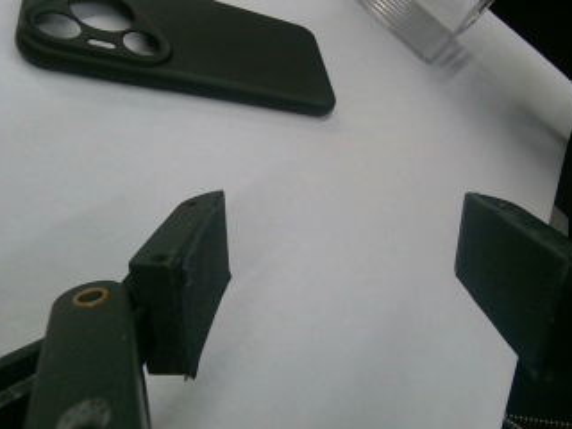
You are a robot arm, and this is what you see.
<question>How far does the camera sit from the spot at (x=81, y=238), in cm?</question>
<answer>approximately 15.0 cm</answer>
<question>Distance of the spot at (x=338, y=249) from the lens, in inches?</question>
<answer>approximately 7.7 in</answer>
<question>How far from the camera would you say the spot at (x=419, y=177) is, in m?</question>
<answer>approximately 0.253 m</answer>
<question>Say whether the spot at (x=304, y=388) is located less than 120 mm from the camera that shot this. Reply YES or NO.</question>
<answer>NO</answer>
